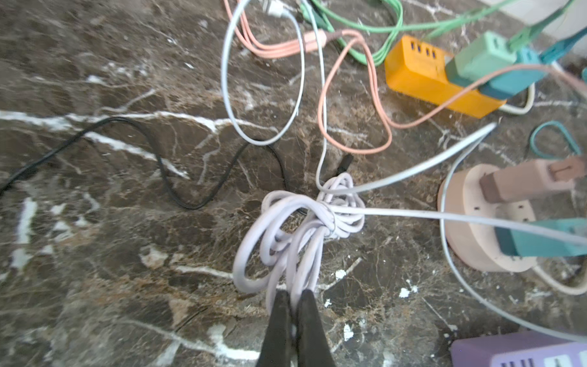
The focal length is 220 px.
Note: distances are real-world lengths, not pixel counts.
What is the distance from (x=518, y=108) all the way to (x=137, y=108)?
0.51 meters

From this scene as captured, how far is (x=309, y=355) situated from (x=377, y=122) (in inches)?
8.95

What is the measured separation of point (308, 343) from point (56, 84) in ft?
0.75

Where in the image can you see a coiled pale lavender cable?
(294, 249)

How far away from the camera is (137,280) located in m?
0.14

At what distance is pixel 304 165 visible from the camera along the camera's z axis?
7.76 inches

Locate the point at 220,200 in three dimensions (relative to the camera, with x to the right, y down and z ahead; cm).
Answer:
(-5.6, 1.2, 16.6)

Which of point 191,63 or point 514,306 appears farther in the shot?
point 514,306

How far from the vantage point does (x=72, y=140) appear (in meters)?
0.15

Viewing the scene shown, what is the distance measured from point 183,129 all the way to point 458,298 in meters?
0.29

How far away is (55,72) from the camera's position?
15.7cm

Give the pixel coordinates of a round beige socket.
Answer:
(481,228)

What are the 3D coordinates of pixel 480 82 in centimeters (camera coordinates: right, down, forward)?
(20.7, -10.5, 24.0)

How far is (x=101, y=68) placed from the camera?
167mm

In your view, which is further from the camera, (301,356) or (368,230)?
(368,230)

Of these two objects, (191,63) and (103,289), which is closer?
(103,289)

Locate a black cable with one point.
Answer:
[163,173]

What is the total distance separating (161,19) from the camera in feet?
0.64

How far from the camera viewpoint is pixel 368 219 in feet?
0.66

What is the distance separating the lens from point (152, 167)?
158 mm
